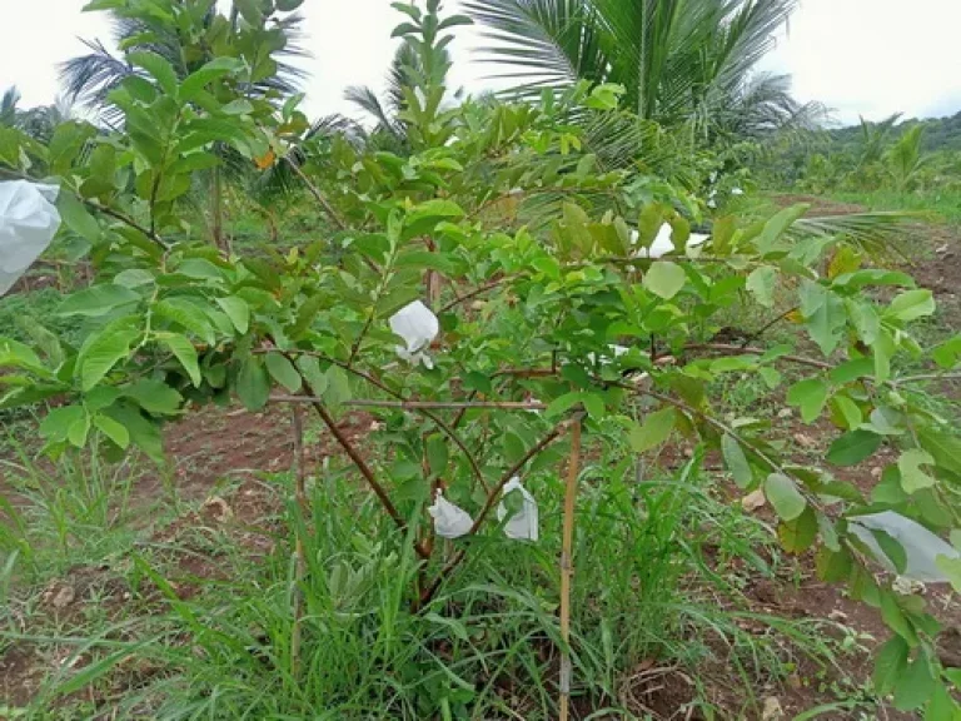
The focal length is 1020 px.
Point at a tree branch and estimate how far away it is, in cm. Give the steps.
Pixel: (423, 403)
Edge pixels: (270, 398), (546, 406)
Apparent span = sqrt((546 - 270)^2 + (406 - 398)^2) = 276 px
True span ≈ 59.4 cm
Distance = focal length * true span / apparent span = 1020 * 59.4 / 276 = 219.5 cm
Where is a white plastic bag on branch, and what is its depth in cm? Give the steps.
Pixel: (665, 242)
Edge pixels: (632, 243), (710, 237)
Apparent span = sqrt((710 - 632)^2 + (243 - 237)^2) = 78 px
True span ≈ 18.4 cm
Distance = focal length * true span / apparent span = 1020 * 18.4 / 78 = 240.6 cm
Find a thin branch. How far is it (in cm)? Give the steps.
Pixel: (569, 566)
Edge pixels: (562, 719), (574, 423)
Apparent span = sqrt((574 - 562)^2 + (719 - 423)^2) = 296 px
True span ≈ 68.9 cm
Distance = focal length * true span / apparent span = 1020 * 68.9 / 296 = 237.4 cm
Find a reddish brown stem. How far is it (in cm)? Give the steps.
Pixel: (492, 503)
Edge pixels: (419, 606), (579, 413)
Apparent span = sqrt((579 - 419)^2 + (606 - 413)^2) = 251 px
True span ≈ 65.8 cm
Distance = focal length * true span / apparent span = 1020 * 65.8 / 251 = 267.4 cm
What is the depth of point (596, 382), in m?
2.183
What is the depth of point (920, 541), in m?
1.903
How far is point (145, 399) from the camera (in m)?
1.798
